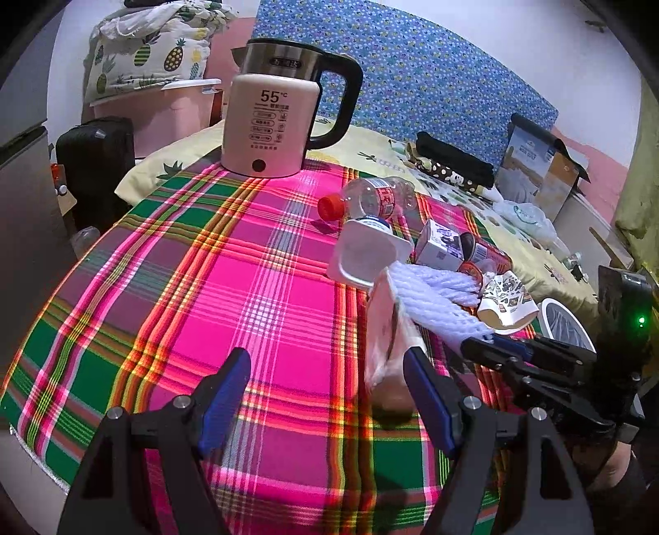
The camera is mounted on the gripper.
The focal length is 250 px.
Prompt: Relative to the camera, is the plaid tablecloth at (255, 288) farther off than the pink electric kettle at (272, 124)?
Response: no

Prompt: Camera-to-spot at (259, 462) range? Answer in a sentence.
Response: I'd estimate 4.4 inches.

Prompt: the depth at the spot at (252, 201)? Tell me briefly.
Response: 11.6 inches or so.

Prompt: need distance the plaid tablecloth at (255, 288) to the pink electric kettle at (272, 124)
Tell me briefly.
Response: Straight line: 9.6 inches.

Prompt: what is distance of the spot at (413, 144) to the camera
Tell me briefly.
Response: 42.8 inches, roughly.

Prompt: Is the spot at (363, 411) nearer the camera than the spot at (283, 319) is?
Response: yes

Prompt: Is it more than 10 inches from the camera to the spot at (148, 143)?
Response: yes

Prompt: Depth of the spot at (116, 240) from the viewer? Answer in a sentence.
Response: The depth is 7.4 inches.

